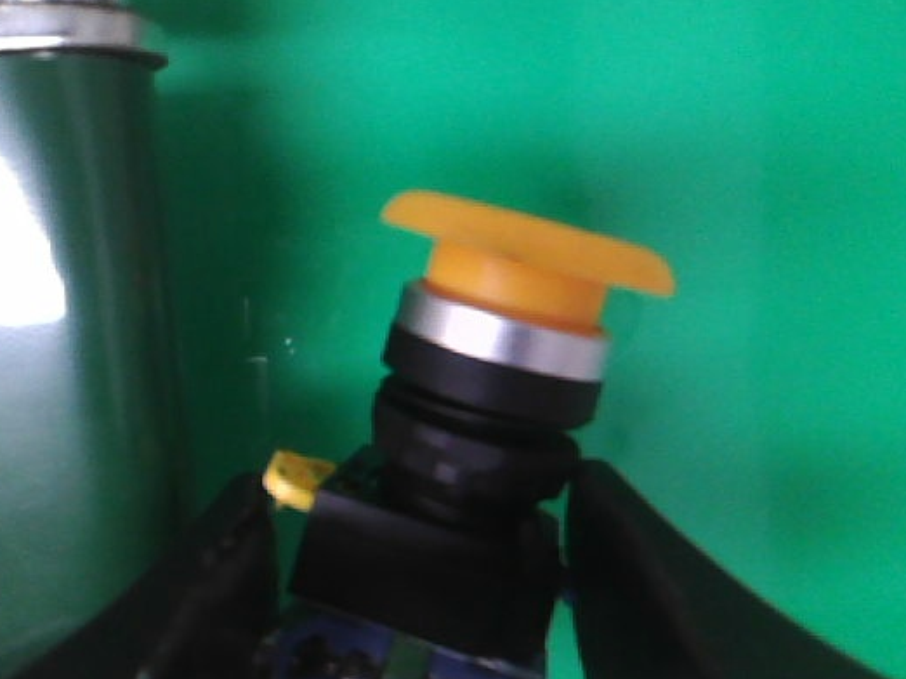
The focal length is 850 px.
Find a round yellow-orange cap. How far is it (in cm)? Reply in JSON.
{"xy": [531, 270], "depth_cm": 10.8}
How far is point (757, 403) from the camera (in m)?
0.20
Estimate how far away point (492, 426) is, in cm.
10.7
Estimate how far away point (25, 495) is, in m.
0.11
